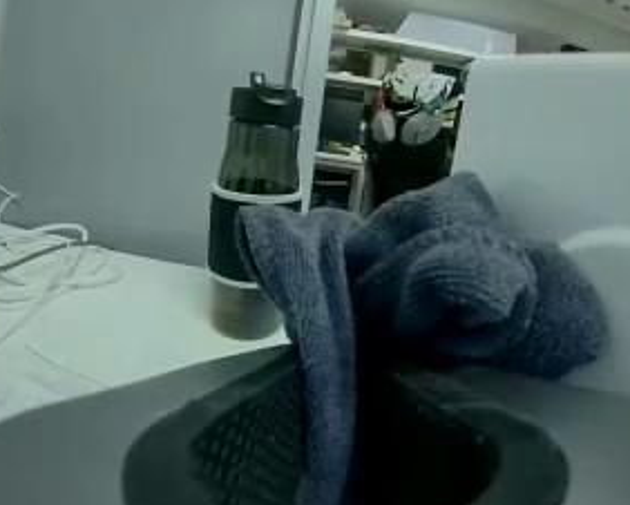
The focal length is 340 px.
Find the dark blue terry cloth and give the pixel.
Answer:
(430, 282)

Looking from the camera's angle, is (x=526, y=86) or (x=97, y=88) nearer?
(x=526, y=86)

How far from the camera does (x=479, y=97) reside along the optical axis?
10.1 centimetres

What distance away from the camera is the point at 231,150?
11.81 inches

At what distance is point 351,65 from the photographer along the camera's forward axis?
3.11 m

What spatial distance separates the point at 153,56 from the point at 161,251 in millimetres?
310

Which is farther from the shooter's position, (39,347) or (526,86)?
(39,347)

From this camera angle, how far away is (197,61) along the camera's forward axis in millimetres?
439

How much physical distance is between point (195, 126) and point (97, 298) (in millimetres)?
281

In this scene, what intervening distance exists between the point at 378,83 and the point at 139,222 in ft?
8.88

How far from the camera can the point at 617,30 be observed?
2.48 metres

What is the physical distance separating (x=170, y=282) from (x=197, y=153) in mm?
200

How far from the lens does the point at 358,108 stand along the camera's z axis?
2780 millimetres

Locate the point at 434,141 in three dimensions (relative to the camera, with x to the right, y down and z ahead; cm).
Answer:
(50.3, -45.2, 130.7)

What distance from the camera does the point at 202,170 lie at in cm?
50.5

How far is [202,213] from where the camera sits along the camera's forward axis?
52.8 centimetres

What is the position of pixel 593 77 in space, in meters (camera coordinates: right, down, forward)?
(0.078, -0.045, 0.068)

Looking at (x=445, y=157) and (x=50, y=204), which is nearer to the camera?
(x=50, y=204)
